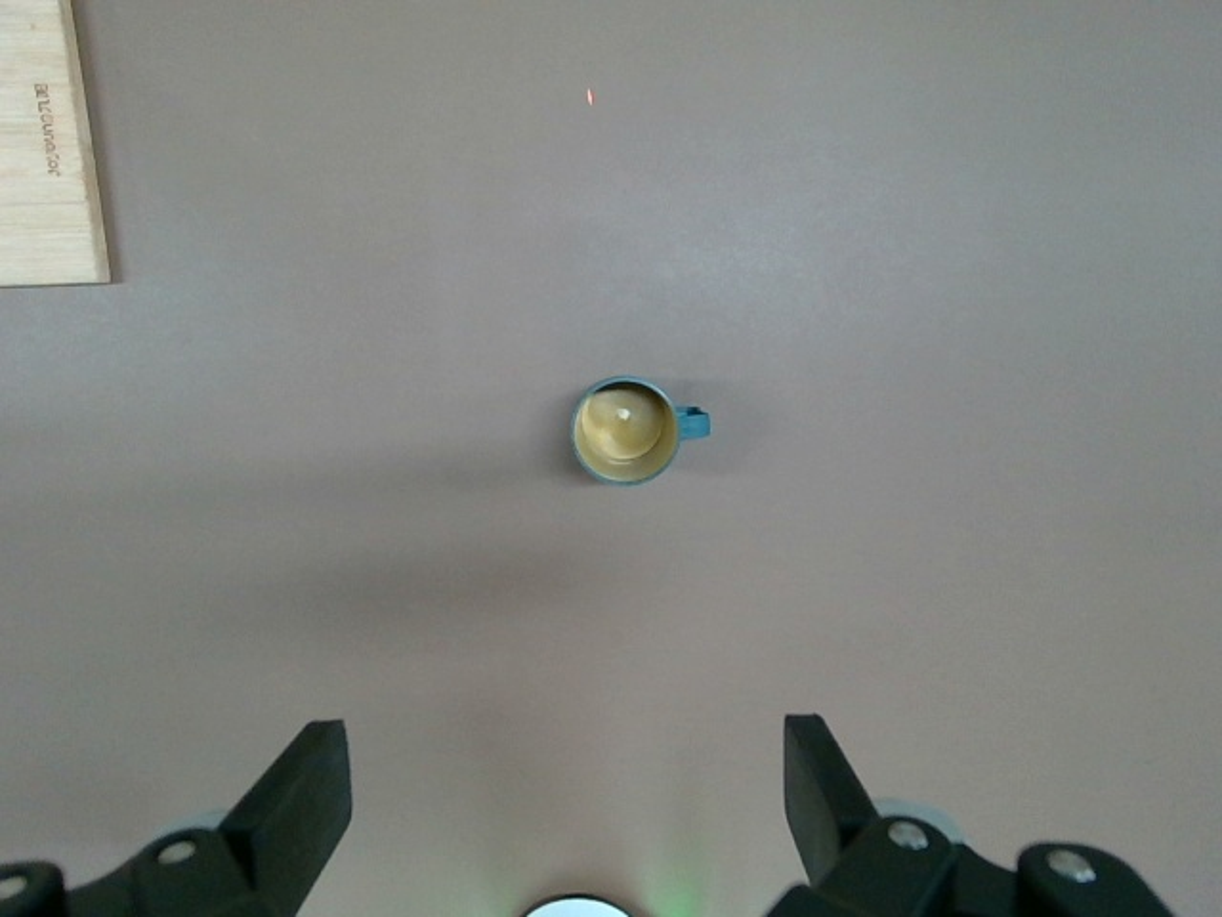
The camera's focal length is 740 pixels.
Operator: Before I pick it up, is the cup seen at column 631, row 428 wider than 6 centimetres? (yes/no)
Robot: Yes.
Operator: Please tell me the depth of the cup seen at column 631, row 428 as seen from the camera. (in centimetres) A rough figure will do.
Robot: 64 centimetres.
